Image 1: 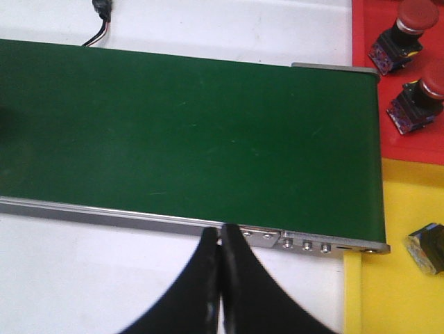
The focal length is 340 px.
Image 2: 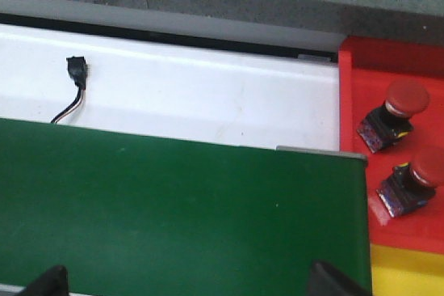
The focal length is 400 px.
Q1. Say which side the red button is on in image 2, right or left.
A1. Right.

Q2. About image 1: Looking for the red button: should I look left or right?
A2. Right.

